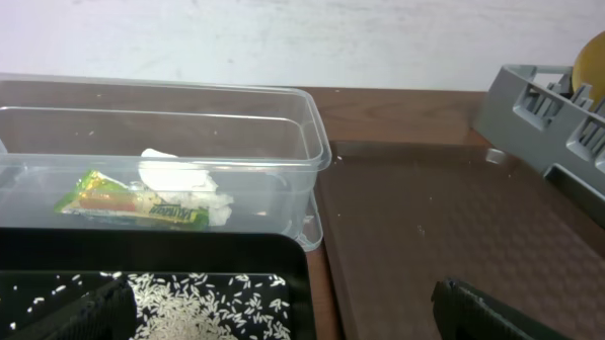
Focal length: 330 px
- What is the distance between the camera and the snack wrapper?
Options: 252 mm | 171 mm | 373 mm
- 252 mm
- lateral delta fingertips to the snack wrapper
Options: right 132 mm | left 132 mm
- left 132 mm
